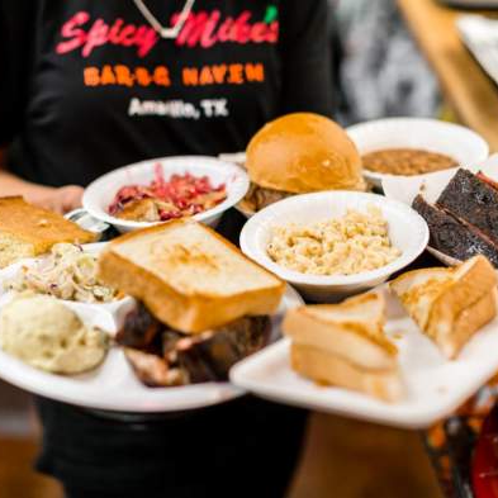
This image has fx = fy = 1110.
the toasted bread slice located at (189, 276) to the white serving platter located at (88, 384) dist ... 10.8 cm
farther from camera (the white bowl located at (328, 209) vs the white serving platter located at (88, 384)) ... The white bowl
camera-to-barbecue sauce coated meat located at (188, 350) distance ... 78.7 cm
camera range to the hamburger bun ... 98.7 cm
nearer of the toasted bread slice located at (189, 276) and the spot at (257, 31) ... The toasted bread slice located at (189, 276)
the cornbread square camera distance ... 95.3 cm
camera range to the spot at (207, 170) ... 106.7 cm
